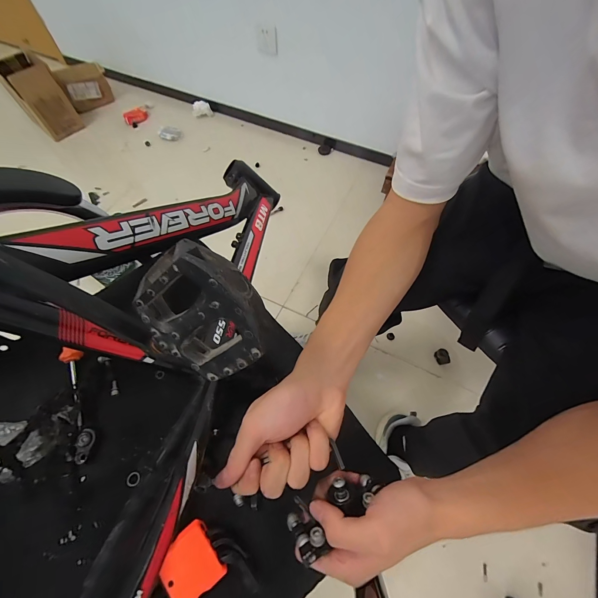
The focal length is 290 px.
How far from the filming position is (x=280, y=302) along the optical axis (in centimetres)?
95.6

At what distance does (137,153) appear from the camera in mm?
1236

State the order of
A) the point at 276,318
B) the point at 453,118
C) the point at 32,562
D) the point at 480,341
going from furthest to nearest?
the point at 276,318
the point at 480,341
the point at 32,562
the point at 453,118

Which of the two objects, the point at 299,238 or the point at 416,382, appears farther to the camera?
the point at 299,238

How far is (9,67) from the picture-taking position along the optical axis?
114.5 centimetres

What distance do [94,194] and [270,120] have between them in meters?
0.784

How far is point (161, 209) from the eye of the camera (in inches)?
15.31

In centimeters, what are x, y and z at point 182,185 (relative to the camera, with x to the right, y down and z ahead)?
(-50.7, -49.4, 126.2)

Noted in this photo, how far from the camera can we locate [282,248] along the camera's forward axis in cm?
107.4

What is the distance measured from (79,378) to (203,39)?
3.647 feet

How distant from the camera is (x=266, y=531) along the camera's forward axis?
12.46 inches

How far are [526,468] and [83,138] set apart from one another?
1.637m

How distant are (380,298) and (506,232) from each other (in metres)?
0.243

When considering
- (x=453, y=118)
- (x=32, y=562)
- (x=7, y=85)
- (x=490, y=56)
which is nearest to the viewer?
(x=490, y=56)

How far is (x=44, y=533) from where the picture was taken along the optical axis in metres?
0.308

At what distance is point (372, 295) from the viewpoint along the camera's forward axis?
30.3cm

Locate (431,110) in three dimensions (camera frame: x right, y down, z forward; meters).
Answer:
(0.117, -0.166, 0.256)

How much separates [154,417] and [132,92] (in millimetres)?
1618

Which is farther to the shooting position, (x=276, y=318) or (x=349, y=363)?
(x=276, y=318)

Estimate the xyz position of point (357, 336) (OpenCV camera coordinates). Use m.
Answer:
(0.059, 0.038, 0.290)

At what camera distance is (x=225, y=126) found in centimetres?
134.9

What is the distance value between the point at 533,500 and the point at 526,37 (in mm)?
337
